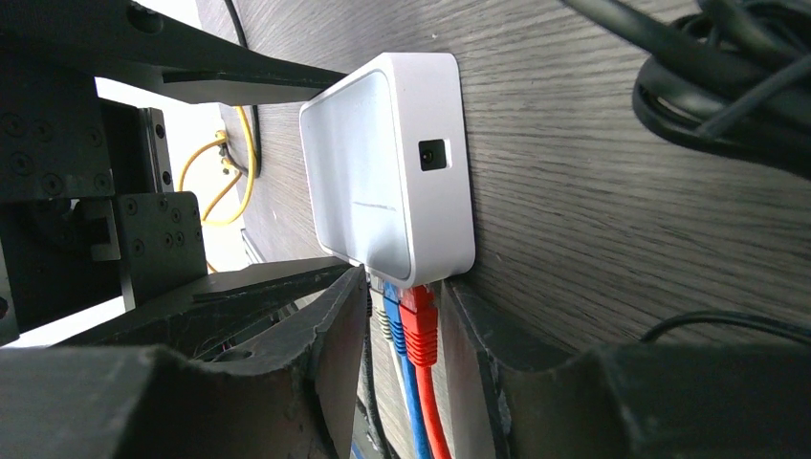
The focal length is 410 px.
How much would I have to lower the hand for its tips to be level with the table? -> 18 millimetres
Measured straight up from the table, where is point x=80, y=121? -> 102 millimetres
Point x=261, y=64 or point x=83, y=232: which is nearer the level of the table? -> point x=261, y=64
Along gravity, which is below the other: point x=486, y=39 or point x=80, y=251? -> point x=486, y=39
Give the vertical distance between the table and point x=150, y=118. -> 85 millimetres
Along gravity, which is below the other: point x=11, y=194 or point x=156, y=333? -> point x=156, y=333
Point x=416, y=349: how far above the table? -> 18 millimetres
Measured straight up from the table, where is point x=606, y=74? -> 0 millimetres
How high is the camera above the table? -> 78 millimetres
